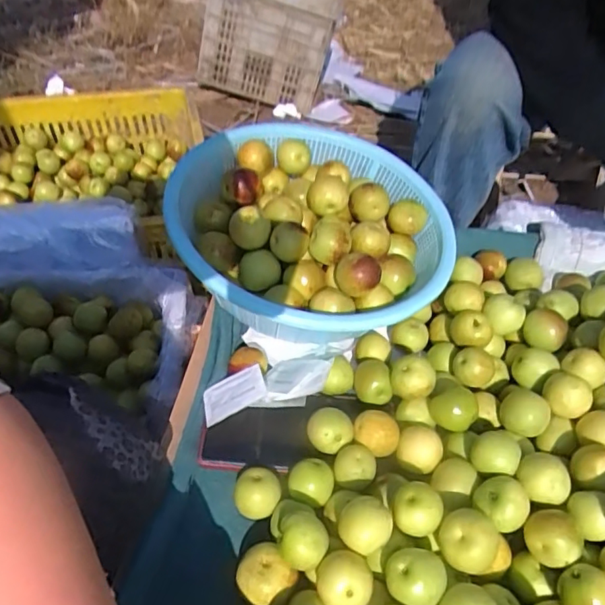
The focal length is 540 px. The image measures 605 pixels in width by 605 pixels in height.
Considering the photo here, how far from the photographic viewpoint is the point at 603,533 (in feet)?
1.217

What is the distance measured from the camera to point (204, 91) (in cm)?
154.3

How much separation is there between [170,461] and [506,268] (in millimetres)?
396

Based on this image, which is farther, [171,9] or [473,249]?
[171,9]

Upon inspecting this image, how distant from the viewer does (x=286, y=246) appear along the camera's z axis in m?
0.481

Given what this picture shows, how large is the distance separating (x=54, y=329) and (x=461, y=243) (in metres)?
0.518

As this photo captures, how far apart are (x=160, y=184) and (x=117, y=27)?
5.135ft

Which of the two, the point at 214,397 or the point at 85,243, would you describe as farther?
the point at 85,243

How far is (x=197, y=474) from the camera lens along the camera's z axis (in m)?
0.429

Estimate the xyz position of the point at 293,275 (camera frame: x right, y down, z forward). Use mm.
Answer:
(-8, -25, 489)

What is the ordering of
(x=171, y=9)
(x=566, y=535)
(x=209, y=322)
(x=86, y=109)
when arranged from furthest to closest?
(x=171, y=9) > (x=86, y=109) > (x=209, y=322) > (x=566, y=535)

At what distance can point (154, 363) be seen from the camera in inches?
26.54

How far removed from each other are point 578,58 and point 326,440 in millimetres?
654

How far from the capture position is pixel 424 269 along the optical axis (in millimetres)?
525

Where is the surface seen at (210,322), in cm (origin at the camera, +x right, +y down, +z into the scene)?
(-8.8, 1.9, 51.5)

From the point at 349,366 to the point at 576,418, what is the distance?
0.191 metres

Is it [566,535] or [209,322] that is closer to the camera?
[566,535]

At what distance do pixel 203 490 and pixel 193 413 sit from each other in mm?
65

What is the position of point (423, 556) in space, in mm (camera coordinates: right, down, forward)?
(80, 167, 356)

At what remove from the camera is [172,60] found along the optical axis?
167.4cm

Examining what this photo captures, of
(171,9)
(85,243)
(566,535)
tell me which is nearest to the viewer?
(566,535)

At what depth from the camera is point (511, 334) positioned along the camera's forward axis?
51.7 cm

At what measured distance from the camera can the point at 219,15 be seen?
134.0 cm
